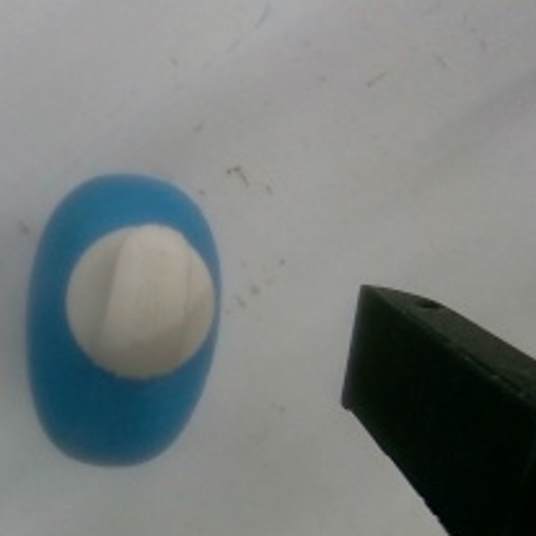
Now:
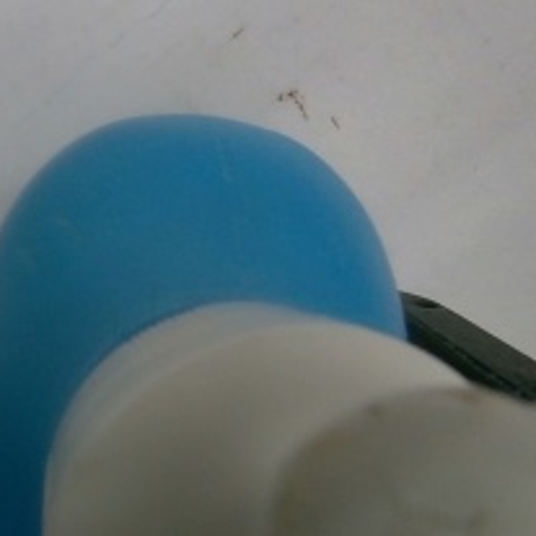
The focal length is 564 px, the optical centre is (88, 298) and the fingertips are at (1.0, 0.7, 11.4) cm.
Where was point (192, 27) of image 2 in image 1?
[168, 123]
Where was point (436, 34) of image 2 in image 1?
[338, 132]
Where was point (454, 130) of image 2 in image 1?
[354, 197]
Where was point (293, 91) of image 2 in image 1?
[238, 167]
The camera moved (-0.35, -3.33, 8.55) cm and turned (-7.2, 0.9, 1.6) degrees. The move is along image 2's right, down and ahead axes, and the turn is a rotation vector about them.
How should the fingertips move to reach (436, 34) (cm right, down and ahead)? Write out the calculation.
In image 1: (338, 132)
Lens distortion: small
Corrected for the turn = (338, 132) rotated by (7.2, -0.9, -1.6) degrees = (333, 46)
Disparity in x = 333 - 436 = -103 px
Pixels from centre = 333 - 88 = 245 px
Depth = (focal length × move right - pixels from centre × move ahead) / disparity = (564 × (-0.35) - 245 × 8.55) / (-103) = (-197.4 - 2094.75) / (-103) = -2292.15 / (-103) = 22.3 cm
Right of the camera = (x - centre x) × depth / focal length = (436 - 88) × 22.3 / 564 = 13.8 cm
Down from the camera = (y - centre y) × depth / focal length = (34 - 298) × 22.3 / 564 = -10.4 cm
Offset = (right, down, depth) - fingertips = (13.8, -10.4, 22.3) - (1.0, 0.7, 11.4) = (12.8, -11.1, 10.9) cm
Between the fingers? no
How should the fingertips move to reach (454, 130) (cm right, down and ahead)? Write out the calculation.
In image 1: (354, 197)
Lens distortion: small
Corrected for the turn = (354, 197) rotated by (7.2, -0.9, -1.6) degrees = (348, 115)
Disparity in x = 348 - 454 = -106 px
Pixels from centre = 348 - 88 = 260 px
Depth = (focal length × move right - pixels from centre × move ahead) / disparity = (564 × (-0.35) - 260 × 8.55) / (-106) = (-197.4 - 2223) / (-106) = -2420.4 / (-106) = 22.8 cm
Right of the camera ≈ 15.0 cm
Down from the camera ≈ -6.9 cm
Offset = (right, down, depth) - fingertips = (15.0, -6.9, 22.8) - (1.0, 0.7, 11.4) = (14.0, -7.6, 11.4) cm
Between the fingers? no
